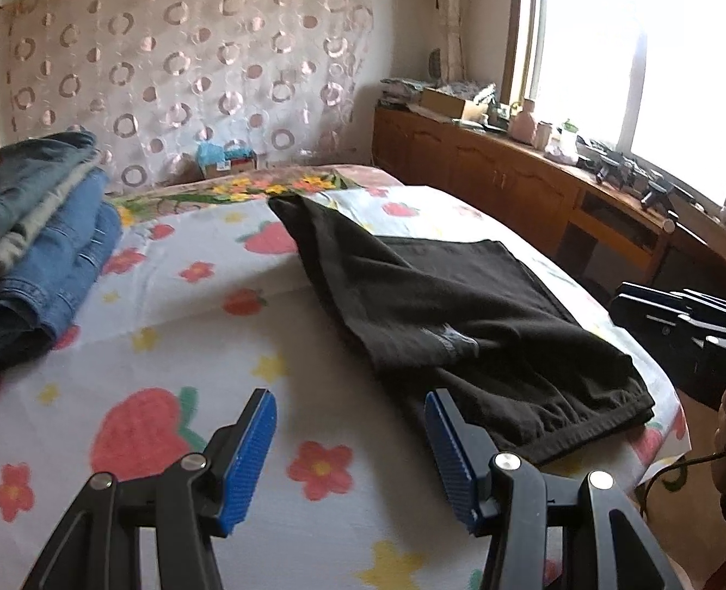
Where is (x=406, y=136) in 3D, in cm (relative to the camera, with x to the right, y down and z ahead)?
(27.0, -96.6, 186.9)

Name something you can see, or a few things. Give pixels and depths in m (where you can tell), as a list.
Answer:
- stacked jeans [24, 260]
- strawberry-print bedsheet [149, 342]: 0.207 m
- black pants [465, 325]: 0.216 m

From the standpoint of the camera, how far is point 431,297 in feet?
0.747

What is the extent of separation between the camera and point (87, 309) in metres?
0.223

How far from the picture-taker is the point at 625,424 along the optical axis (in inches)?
6.67

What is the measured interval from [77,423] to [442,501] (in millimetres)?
224

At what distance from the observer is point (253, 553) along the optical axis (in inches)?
4.42

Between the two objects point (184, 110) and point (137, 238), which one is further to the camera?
point (184, 110)

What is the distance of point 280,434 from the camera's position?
16.8 centimetres

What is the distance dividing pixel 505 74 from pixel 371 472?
211.8cm

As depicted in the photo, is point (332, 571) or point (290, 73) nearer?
point (332, 571)

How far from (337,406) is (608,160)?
144.7 centimetres

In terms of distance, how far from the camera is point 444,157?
165.9 centimetres

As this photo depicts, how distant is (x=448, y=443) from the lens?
0.285 feet

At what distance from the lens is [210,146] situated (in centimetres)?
167.1

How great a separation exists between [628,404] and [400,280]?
0.635ft

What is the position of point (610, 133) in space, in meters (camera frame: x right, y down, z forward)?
(1.270, -0.845, 1.212)

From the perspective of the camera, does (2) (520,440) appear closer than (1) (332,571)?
No
